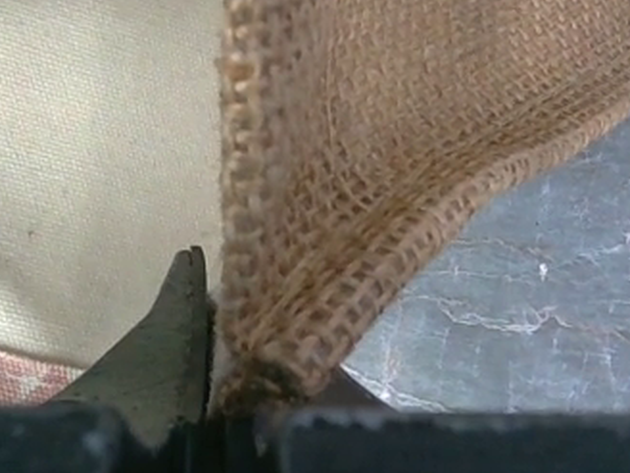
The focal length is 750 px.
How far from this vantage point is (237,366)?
0.286ft

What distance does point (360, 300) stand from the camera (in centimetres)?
9.7

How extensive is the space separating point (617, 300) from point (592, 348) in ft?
0.069

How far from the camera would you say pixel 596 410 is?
1.067 ft

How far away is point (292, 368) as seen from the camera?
87 mm

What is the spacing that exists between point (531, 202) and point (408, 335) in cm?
7.0

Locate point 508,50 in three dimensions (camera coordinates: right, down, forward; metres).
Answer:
(0.038, -0.037, 0.151)

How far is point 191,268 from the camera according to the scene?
12.8cm

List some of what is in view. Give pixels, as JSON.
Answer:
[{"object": "tan weave", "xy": [421, 10]}]

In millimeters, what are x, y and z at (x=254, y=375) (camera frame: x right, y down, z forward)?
(-7, 16, 86)

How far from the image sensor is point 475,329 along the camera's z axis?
1.006ft

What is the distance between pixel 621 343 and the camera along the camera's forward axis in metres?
0.305

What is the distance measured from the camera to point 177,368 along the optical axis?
8.8 centimetres
